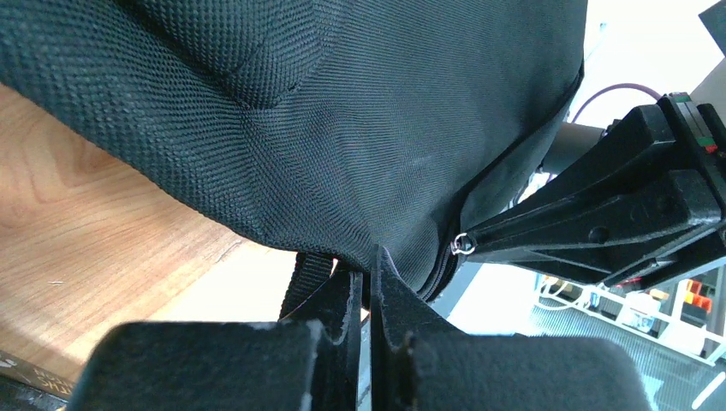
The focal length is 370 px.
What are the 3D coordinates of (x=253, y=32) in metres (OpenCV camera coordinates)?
(-0.028, -0.042, 0.088)

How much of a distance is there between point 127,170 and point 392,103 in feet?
0.34

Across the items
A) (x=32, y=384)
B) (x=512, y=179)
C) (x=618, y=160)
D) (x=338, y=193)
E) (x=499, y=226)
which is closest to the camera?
(x=32, y=384)

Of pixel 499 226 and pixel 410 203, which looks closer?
pixel 410 203

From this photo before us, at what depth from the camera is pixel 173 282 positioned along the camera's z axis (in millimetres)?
131

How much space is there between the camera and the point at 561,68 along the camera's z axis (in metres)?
0.28

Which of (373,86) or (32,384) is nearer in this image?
(32,384)

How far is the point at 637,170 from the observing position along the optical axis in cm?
16.8

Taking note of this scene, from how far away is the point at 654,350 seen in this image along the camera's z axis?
3919mm

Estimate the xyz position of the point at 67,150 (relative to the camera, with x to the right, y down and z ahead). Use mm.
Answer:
(-79, -15, 96)

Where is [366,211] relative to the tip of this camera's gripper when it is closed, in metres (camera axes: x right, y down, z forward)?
(0.000, -0.016, 0.005)

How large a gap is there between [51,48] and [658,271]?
0.829ft

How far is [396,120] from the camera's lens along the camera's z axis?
166 millimetres

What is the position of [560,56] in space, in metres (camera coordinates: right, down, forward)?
(0.141, -0.113, 0.271)

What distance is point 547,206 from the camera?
0.20 meters

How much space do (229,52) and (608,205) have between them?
0.17 metres

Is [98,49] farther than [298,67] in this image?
No

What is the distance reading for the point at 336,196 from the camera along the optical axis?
0.14 m

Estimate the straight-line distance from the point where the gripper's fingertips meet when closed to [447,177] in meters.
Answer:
0.08

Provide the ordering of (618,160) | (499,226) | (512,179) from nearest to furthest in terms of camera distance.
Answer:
(618,160), (499,226), (512,179)

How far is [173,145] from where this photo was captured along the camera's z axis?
84 mm

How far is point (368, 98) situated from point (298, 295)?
0.273 ft

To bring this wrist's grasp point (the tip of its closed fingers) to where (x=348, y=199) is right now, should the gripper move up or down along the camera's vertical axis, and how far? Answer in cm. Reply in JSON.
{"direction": "up", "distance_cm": 2.1}

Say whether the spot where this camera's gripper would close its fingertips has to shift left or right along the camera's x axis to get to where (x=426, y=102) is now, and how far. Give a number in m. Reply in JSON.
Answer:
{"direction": "right", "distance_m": 0.029}

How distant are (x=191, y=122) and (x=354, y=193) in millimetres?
72

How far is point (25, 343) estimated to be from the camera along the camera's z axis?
101mm

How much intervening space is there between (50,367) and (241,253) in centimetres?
6.6
